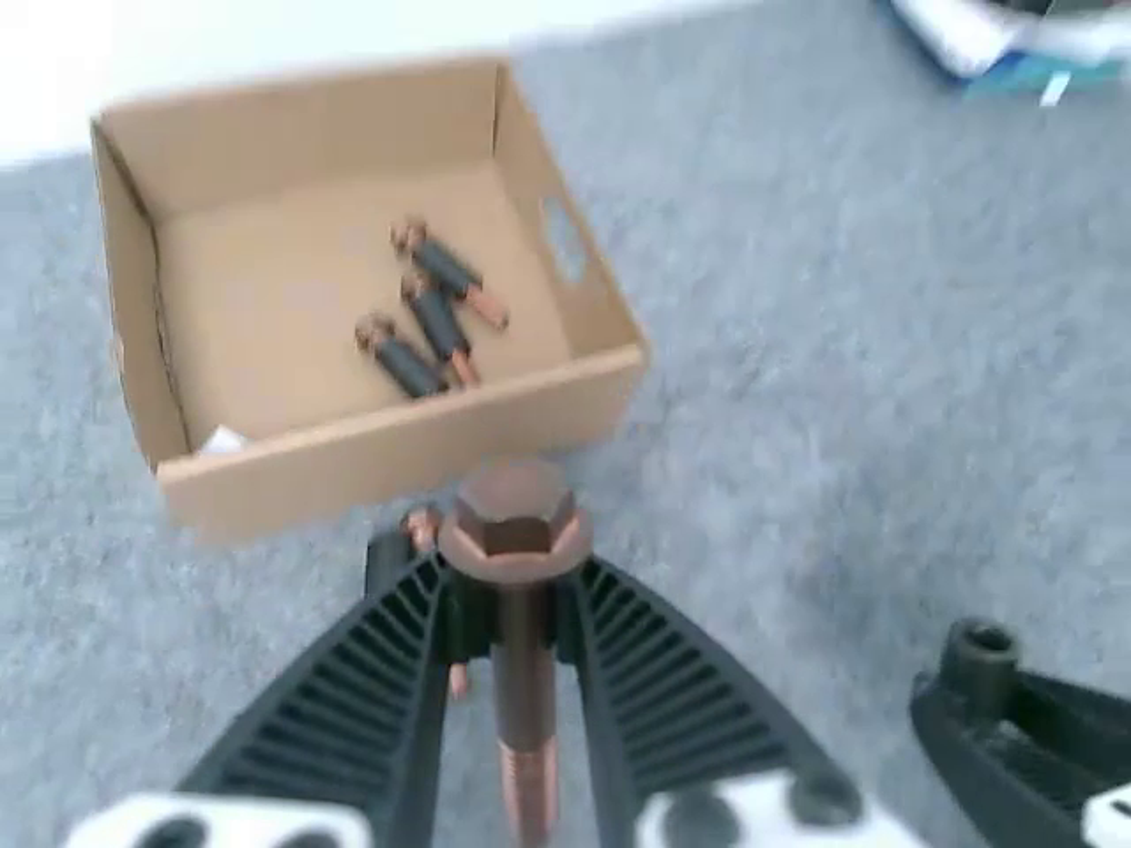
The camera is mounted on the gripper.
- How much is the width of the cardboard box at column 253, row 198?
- 200 millimeters
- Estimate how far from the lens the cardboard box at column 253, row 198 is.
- 412 millimeters
